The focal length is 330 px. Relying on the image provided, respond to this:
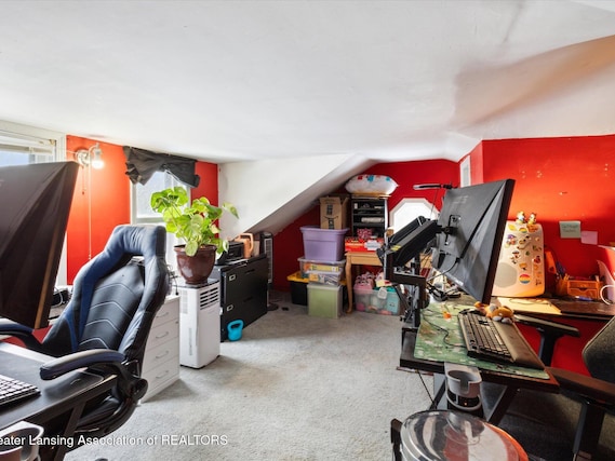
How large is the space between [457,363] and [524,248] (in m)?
1.35

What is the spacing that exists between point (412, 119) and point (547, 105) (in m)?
0.73

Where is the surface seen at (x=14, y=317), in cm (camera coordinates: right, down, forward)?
(-71, 21, 77)

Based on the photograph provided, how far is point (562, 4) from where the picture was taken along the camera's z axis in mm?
954

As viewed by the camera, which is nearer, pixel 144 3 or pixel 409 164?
pixel 144 3

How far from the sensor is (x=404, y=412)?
2.11m

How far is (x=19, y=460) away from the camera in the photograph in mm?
551

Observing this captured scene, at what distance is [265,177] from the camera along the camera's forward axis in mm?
3939

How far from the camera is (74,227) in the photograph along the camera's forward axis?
252 centimetres

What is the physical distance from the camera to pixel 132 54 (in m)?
1.25

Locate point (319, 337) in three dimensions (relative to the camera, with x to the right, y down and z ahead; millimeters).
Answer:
(117, 1097, 3369)

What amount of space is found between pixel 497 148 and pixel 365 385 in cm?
194

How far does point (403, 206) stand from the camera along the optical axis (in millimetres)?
4477

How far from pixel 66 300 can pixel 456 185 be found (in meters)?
4.03

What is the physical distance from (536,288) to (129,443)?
2.55 meters

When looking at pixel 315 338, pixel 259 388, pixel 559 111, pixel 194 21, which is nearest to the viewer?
pixel 194 21

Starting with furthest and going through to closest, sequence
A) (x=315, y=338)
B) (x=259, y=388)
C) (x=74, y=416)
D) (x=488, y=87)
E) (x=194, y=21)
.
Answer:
(x=315, y=338)
(x=259, y=388)
(x=488, y=87)
(x=194, y=21)
(x=74, y=416)

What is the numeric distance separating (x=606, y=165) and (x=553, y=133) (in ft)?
1.17

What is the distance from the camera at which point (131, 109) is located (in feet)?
6.35

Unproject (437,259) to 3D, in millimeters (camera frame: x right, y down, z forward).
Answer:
(581, 132, 1503)

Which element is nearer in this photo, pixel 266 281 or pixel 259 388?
pixel 259 388

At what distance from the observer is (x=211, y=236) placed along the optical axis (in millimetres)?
2805

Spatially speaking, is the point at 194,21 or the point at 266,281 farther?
the point at 266,281
